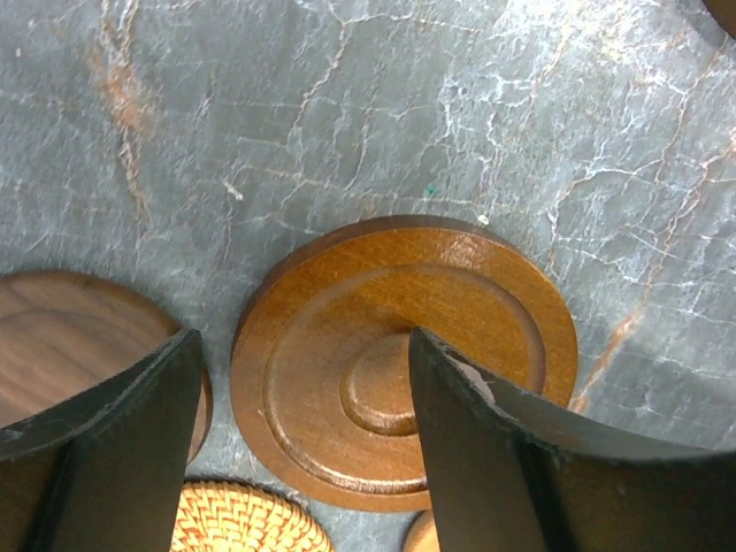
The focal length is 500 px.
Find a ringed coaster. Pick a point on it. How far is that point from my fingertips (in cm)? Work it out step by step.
Where the fingertips would meet: at (303, 339), depth ≈ 14.9 cm
Ringed coaster: at (395, 275), depth ≈ 14.2 cm
Forward = object depth - fingertip depth = 14.2 - 14.9 = -0.7 cm
Right of the fingertips ≈ 2.6 cm
Down from the fingertips ≈ -1.9 cm
Total distance = √(forward² + right² + down²) = √((-0.7)² + 2.6² + (-1.9)²) = 3.3 cm
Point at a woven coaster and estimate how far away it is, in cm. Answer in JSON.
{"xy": [236, 518], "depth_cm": 18.6}
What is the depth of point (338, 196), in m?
0.14
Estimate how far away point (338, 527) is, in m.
0.20
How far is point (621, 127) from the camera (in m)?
0.13
